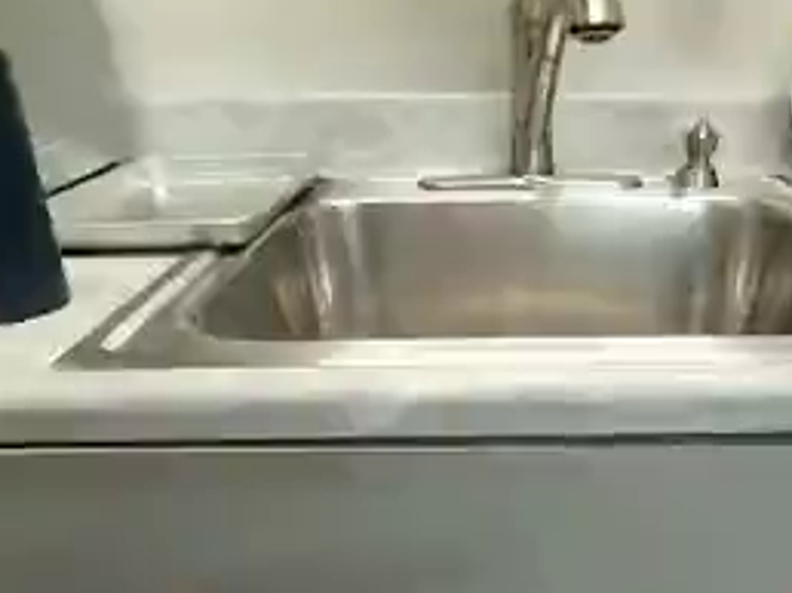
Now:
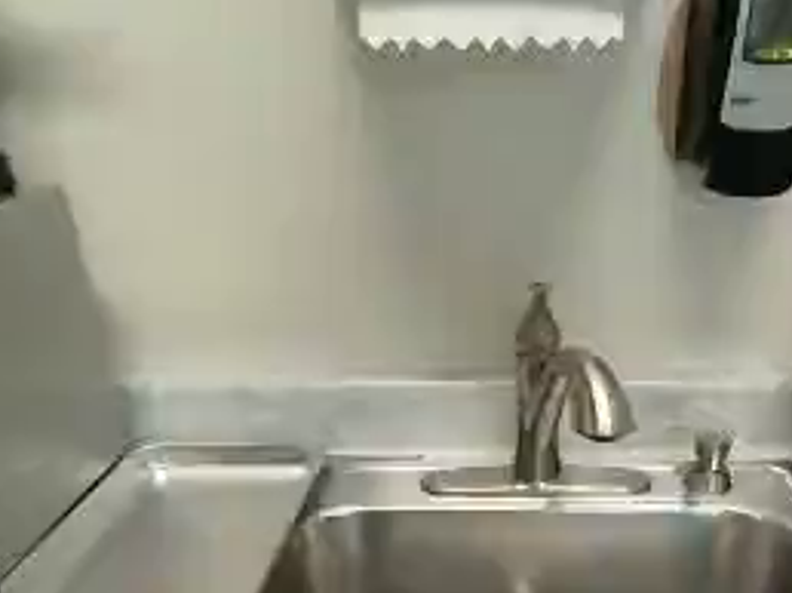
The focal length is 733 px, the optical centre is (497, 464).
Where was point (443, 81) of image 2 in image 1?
out of view
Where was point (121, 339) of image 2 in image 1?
[121, 42]
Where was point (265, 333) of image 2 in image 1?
[262, 42]
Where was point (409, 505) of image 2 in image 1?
[406, 198]
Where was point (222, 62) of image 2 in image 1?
out of view
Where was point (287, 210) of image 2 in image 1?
out of view
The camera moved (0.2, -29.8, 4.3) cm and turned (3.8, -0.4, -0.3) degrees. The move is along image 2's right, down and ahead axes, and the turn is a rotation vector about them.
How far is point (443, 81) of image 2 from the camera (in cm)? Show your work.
Match in image 1: out of view, so can't triangulate
Depth by eye ≈ 75.0 cm
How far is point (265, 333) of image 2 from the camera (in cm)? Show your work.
Match in image 1: (262, 42)
Lens distortion: small
Without the rotation = (262, 42) rotated by (-3.8, 0.4, 0.3) degrees = (278, 104)
Parallax in y = 104 - 333 = -229 px
Pixels from centre = 104 - 464 = -360 px
Depth = (focal length · move down - pixels from centre · move ahead) / parallax = (733 · (-29.8) - (-360) · 4.3) / (-229) = (-21843.4 - (-1548)) / (-229) = -20295.4 / (-229) = 88.6 cm
